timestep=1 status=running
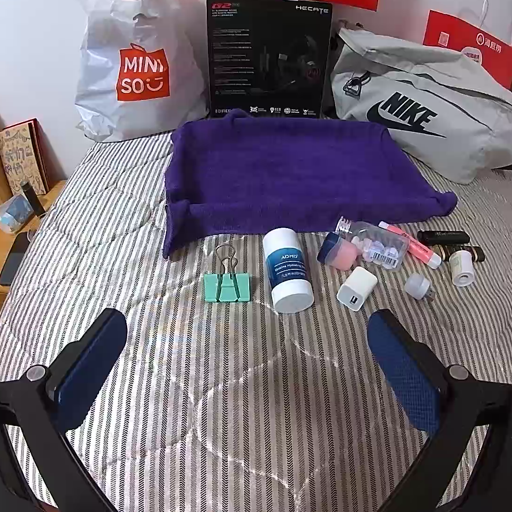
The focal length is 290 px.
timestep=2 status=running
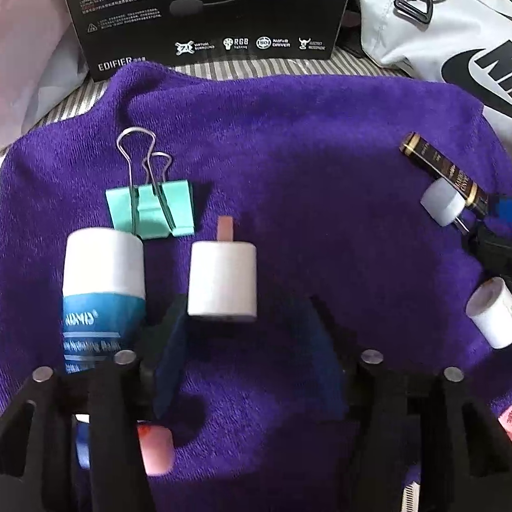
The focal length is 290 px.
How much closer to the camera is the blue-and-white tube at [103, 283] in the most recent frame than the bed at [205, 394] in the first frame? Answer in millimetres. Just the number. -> 104
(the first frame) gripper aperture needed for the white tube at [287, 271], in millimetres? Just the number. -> 35
